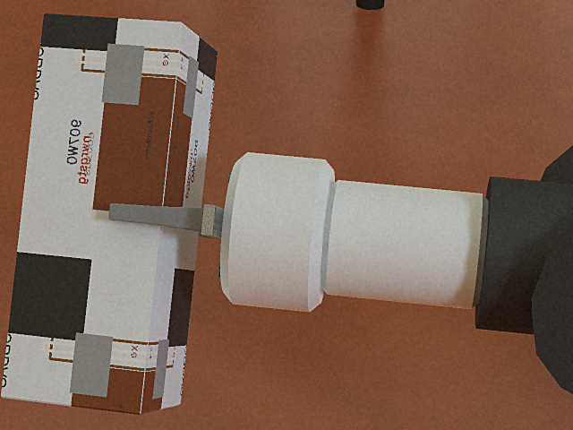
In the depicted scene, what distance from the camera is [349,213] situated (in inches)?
24.51

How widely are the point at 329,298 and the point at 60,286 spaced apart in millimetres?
280

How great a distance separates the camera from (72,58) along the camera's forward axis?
2.074 ft

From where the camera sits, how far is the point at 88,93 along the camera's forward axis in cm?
63.0

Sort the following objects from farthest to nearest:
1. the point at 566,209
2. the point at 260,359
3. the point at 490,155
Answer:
the point at 490,155 → the point at 260,359 → the point at 566,209

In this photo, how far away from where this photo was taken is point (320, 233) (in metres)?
0.616

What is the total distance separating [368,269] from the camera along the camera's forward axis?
622mm

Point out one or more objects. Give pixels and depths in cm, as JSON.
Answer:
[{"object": "box", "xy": [85, 262], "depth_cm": 62.4}]

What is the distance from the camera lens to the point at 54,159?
0.630 metres

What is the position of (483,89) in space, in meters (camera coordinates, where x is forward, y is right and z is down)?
(1.162, 0.169, -0.108)

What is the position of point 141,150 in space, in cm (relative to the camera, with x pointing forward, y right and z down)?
(62.3, -6.6, -3.0)

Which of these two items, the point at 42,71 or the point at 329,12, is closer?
the point at 42,71

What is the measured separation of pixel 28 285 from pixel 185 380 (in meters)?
0.185

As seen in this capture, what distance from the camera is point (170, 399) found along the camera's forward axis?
662 mm

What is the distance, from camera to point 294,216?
2.015ft

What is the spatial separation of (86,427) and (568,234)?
30.1 cm

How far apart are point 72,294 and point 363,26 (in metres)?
0.709

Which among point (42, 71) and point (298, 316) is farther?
point (298, 316)
